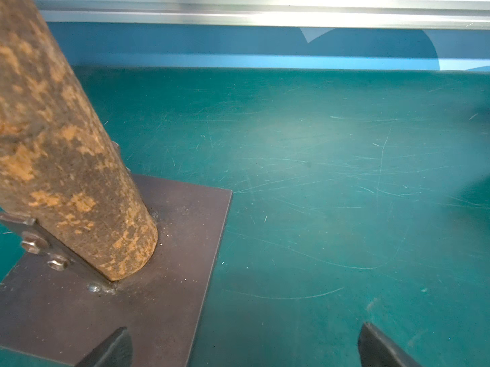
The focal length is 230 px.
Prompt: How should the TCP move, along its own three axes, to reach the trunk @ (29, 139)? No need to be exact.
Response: 0.07 m to the left, then 0.07 m up, then 0.01 m forward.

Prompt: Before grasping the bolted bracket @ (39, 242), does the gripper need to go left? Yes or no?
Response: Yes.

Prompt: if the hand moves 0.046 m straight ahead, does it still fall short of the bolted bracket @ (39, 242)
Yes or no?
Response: No.

